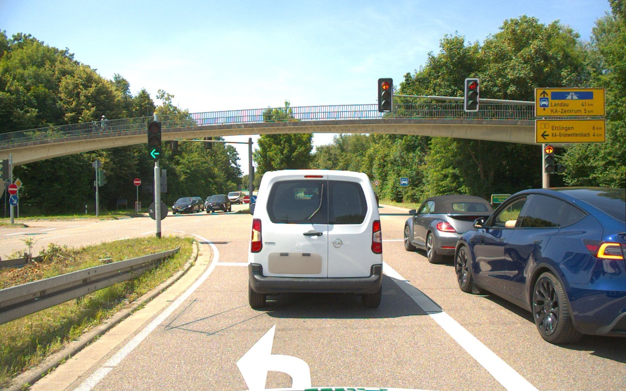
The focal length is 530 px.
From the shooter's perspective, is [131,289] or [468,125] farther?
[468,125]

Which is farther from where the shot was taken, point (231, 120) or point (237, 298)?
point (231, 120)

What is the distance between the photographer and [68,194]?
5273cm

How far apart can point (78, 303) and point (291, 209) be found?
293 cm

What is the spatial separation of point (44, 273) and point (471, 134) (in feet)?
99.4

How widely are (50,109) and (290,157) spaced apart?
89.6 feet

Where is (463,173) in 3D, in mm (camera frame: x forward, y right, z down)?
(42405, 11674, -1482)

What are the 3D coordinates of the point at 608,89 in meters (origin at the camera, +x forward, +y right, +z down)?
(26.54, 14.64, -4.93)

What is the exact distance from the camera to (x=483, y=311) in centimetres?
694

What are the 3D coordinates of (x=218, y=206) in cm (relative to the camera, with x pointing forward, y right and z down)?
(4553, -865, 113)

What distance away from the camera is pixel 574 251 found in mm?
5311

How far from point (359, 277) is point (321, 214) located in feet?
2.91

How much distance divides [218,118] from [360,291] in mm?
37092

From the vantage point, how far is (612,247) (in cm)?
492

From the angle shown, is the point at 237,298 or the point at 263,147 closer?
the point at 237,298

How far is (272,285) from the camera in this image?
21.2 feet

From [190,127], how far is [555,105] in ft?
84.7

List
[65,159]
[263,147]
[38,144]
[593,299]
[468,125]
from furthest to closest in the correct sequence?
[65,159]
[263,147]
[38,144]
[468,125]
[593,299]

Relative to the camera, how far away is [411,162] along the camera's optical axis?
2285 inches

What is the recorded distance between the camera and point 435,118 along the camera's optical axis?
4233cm

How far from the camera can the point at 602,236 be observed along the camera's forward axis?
197 inches

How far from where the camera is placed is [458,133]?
35.2 metres

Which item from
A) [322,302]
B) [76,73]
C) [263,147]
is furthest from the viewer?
[76,73]
